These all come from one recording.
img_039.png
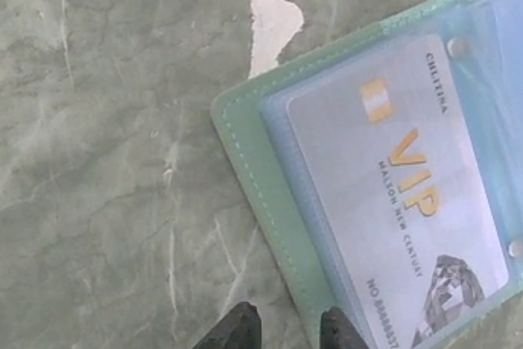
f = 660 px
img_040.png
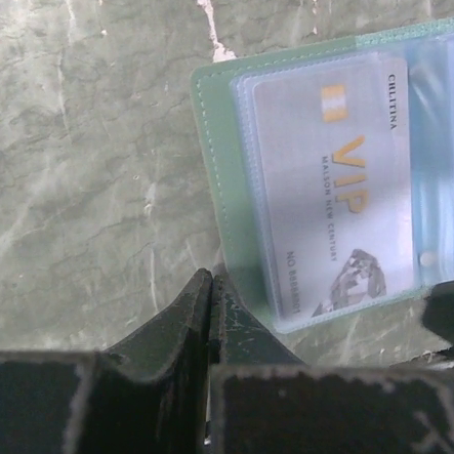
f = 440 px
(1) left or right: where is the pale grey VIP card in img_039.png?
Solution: right
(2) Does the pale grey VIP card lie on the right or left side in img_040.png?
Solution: right
